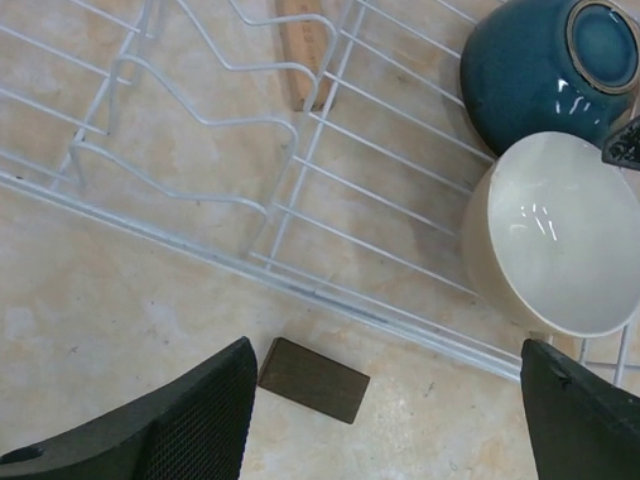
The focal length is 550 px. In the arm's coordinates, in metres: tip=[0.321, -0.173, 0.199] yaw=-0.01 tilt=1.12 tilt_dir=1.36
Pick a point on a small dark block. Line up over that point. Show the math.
Small dark block: at (303, 377)
Going straight down, the gripper lands at: (274, 377)
Offset right in the image ≈ 0.017 m
Offset up in the image ≈ 0.000 m
Image right, in the arm's axes = (cos(yaw), sin(yaw)) = (cos(-0.01), sin(-0.01)) = (1.000, -0.010)
Image up, in the arm's axes = (-sin(yaw), cos(yaw)) = (0.010, 1.000)
Move = offset right * image right + offset up * image up = 0.017 * (1.000, -0.010) + 0.000 * (0.010, 1.000) = (0.017, 0.000) m
New position = tip + move = (0.321, -0.173) + (0.017, 0.000) = (0.338, -0.173) m
Distance to move = sqrt(0.017^2 + 0.000^2) = 0.017 m
Lined up to begin with (within 0.02 m)? 0.017 < 0.02, so yes
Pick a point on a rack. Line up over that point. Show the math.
Rack: at (314, 200)
Going straight down, the gripper lands at: (274, 377)
Offset right in the image ≈ 0.022 m
Offset up in the image ≈ 0.109 m
Image right, in the arm's axes = (cos(yaw), sin(yaw)) = (cos(-0.01), sin(-0.01)) = (1.000, -0.010)
Image up, in the arm's axes = (-sin(yaw), cos(yaw)) = (0.010, 1.000)
Move = offset right * image right + offset up * image up = 0.022 * (1.000, -0.010) + 0.109 * (0.010, 1.000) = (0.023, 0.109) m
New position = tip + move = (0.321, -0.173) + (0.023, 0.109) = (0.344, -0.064) m
Distance to move = sqrt(0.023^2 + 0.109^2) = 0.111 m
Lined up to begin with (within 0.02 m)? 0.111 >= 0.02, so no
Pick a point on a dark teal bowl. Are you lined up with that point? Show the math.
Dark teal bowl: at (548, 71)
Going straight down, the gripper lands at: (274, 377)
Offset right in the image ≈ 0.136 m
Offset up in the image ≈ 0.174 m
Image right, in the arm's axes = (cos(yaw), sin(yaw)) = (cos(-0.01), sin(-0.01)) = (1.000, -0.010)
Image up, in the arm's axes = (-sin(yaw), cos(yaw)) = (0.010, 1.000)
Move = offset right * image right + offset up * image up = 0.136 * (1.000, -0.010) + 0.174 * (0.010, 1.000) = (0.138, 0.173) m
New position = tip + move = (0.321, -0.173) + (0.138, 0.173) = (0.459, 0.000) m
Distance to move = sqrt(0.138^2 + 0.173^2) = 0.221 m
Lined up (within 0.02 m)? 0.221 >= 0.02, so no
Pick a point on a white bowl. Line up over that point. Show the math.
White bowl: at (556, 252)
Going straight down, the gripper lands at: (274, 377)
Offset right in the image ≈ 0.158 m
Offset up in the image ≈ 0.076 m
Image right, in the arm's axes = (cos(yaw), sin(yaw)) = (cos(-0.01), sin(-0.01)) = (1.000, -0.010)
Image up, in the arm's axes = (-sin(yaw), cos(yaw)) = (0.010, 1.000)
Move = offset right * image right + offset up * image up = 0.158 * (1.000, -0.010) + 0.076 * (0.010, 1.000) = (0.159, 0.074) m
New position = tip + move = (0.321, -0.173) + (0.159, 0.074) = (0.480, -0.099) m
Distance to move = sqrt(0.159^2 + 0.074^2) = 0.175 m
Lined up to begin with (within 0.02 m)? 0.175 >= 0.02, so no
